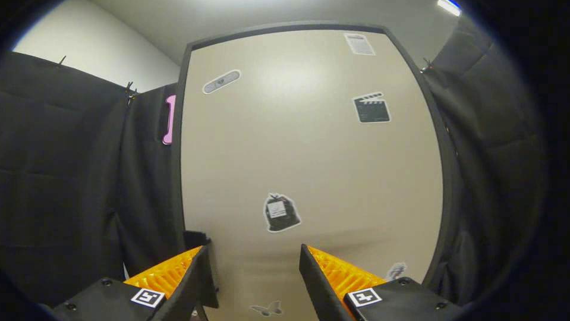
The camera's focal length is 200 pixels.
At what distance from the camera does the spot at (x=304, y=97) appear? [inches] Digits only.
9.1
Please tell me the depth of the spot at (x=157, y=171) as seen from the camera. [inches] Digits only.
34.0
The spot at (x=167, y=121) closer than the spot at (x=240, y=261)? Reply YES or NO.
NO
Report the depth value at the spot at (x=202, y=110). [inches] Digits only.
9.3
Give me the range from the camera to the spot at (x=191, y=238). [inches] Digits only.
7.7
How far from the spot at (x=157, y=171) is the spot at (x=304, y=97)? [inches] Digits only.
38.2
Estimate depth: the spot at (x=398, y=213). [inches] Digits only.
8.0
